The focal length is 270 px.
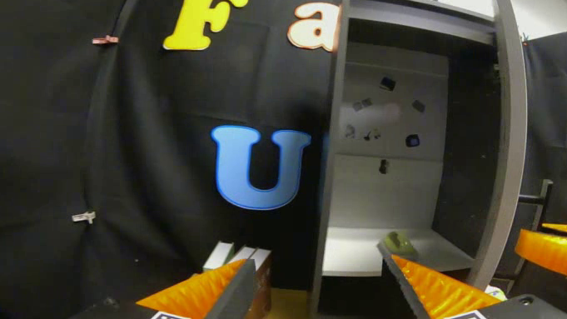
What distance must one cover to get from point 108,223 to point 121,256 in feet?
0.545

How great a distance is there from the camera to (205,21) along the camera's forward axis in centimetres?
84.8

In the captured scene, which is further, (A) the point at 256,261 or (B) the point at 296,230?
(B) the point at 296,230

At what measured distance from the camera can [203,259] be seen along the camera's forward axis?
0.941 metres

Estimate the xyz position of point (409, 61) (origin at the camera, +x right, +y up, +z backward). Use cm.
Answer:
(38.4, 34.2, -70.2)

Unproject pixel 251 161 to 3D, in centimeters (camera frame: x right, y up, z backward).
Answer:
(-11.3, -1.1, -94.1)

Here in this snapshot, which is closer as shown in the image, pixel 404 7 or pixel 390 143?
pixel 404 7

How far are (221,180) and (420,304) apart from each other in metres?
0.891

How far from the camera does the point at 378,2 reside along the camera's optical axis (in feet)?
1.445

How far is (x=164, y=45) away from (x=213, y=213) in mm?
725

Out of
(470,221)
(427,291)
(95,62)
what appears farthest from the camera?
(95,62)

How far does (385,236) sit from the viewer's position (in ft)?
2.228

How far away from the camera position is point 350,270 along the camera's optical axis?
484 millimetres

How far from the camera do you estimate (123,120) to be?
0.839m

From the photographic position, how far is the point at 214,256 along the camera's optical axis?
64.9 cm

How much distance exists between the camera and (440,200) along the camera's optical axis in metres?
0.731

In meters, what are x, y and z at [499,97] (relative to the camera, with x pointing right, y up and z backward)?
(0.477, 0.147, -0.436)

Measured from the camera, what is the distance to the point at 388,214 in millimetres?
764

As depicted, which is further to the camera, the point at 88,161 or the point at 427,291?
the point at 88,161

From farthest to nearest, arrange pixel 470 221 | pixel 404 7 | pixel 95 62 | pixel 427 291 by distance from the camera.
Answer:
1. pixel 95 62
2. pixel 470 221
3. pixel 404 7
4. pixel 427 291

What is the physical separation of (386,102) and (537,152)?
0.872m

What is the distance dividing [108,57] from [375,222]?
1.138m

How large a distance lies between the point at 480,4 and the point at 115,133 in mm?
1757
